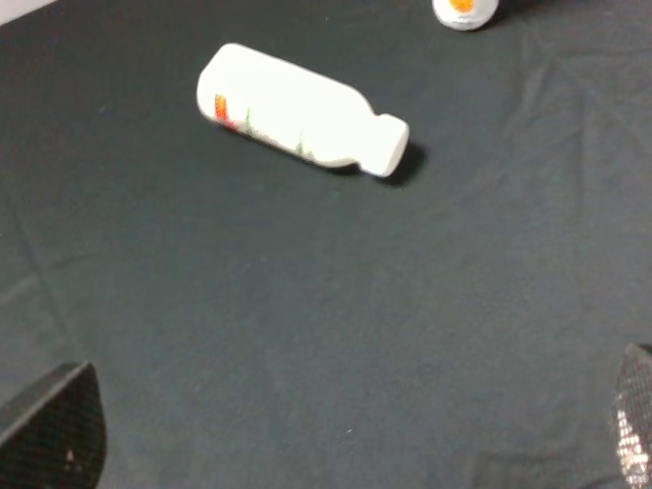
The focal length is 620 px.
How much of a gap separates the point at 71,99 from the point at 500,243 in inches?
13.93

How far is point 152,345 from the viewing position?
0.41 meters

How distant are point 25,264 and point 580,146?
1.332 ft

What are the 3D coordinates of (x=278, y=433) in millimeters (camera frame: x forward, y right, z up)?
(379, -28, -117)

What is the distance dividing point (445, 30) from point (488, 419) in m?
0.31

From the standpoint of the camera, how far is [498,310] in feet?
1.33

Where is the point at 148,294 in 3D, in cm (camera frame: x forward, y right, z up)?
(42.5, -12.1, -3.6)

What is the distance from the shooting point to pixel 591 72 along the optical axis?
48.4cm

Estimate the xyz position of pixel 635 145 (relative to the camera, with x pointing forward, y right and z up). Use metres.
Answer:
(0.453, 0.224, 0.070)

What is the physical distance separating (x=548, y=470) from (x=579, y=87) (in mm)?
284

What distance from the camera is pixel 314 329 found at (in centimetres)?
40.7

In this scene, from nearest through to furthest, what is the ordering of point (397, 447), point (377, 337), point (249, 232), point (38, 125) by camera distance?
point (397, 447)
point (377, 337)
point (249, 232)
point (38, 125)

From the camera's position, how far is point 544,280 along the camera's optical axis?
412 mm

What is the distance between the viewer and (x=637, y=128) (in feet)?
1.50

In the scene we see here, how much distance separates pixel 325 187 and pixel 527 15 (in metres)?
0.23

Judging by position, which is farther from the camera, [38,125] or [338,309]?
[38,125]

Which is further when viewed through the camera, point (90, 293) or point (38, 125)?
point (38, 125)

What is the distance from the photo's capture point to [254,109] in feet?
1.44

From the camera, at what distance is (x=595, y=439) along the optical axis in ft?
1.20

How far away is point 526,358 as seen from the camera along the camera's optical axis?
39.0 centimetres

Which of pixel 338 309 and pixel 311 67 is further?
pixel 311 67

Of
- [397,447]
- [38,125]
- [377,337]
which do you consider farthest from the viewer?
[38,125]

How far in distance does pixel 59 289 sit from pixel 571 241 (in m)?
0.35
